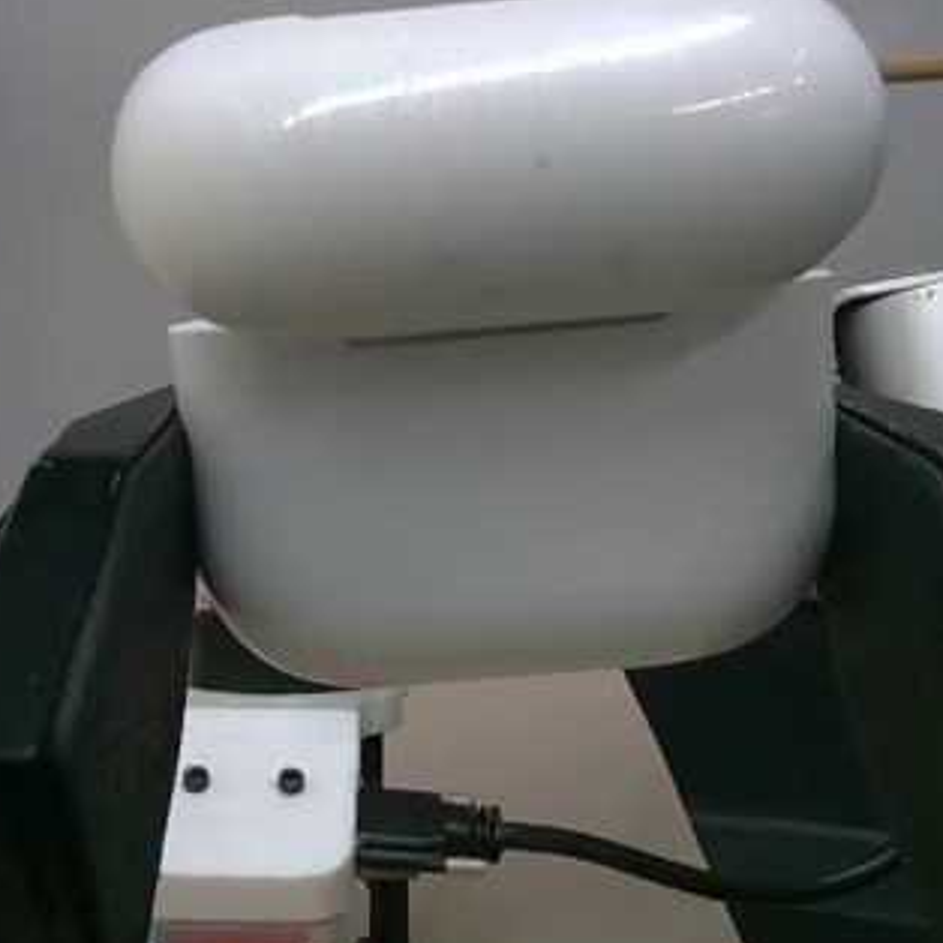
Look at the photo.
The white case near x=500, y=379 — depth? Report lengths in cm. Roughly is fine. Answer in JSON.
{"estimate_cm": 9}
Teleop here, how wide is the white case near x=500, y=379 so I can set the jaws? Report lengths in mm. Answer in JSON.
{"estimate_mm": 49}
